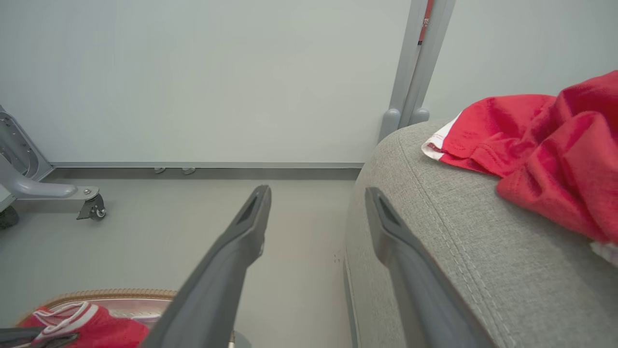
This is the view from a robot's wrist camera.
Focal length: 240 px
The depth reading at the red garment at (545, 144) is 16.8 centimetres.
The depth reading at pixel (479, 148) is 20.3 centimetres.
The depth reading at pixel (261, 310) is 45.5 centimetres.
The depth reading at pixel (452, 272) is 16.3 centimetres.
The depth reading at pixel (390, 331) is 20.0 centimetres.
